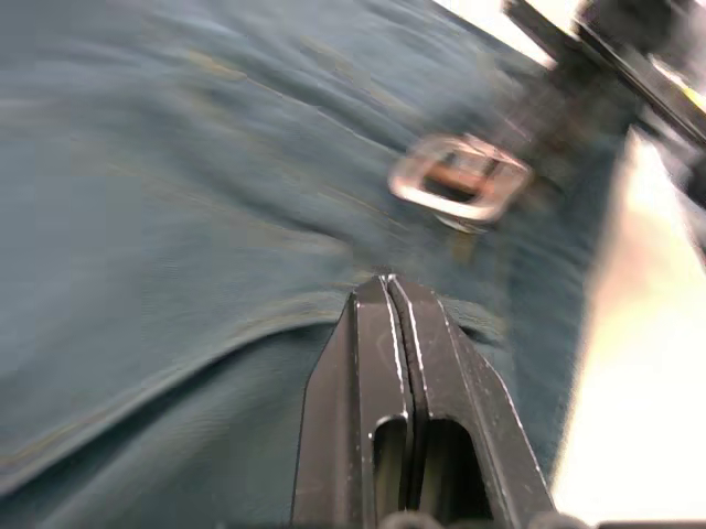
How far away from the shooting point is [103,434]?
3.93 inches

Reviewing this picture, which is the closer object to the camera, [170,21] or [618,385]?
[618,385]

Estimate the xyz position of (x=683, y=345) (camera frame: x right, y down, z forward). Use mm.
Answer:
(147, 38, 191)

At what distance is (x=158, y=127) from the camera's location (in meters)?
0.182

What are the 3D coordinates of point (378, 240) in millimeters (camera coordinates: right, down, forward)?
(10, -8, 170)

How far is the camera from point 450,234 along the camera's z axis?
0.180 meters

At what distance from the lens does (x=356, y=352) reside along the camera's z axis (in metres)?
0.067

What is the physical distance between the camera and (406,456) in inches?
2.36

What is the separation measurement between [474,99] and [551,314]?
0.161 metres

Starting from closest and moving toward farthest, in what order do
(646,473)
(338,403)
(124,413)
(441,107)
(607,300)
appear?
(338,403), (124,413), (646,473), (607,300), (441,107)

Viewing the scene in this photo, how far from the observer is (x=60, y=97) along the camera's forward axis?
182mm

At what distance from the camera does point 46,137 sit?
0.168 m

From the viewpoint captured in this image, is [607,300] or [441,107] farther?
[441,107]

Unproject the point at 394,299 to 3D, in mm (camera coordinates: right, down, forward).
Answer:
(8, 7, 79)

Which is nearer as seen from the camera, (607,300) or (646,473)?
(646,473)

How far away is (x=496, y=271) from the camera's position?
17.8cm

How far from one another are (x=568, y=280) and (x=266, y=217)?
13.7 cm

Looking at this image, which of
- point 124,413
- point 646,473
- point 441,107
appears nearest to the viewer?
point 124,413

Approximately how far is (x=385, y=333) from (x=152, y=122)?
16.0 centimetres

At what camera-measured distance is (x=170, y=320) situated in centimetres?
12.5

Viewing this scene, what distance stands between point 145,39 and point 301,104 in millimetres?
85

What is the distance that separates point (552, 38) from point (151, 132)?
167mm

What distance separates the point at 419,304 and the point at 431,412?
0.022m
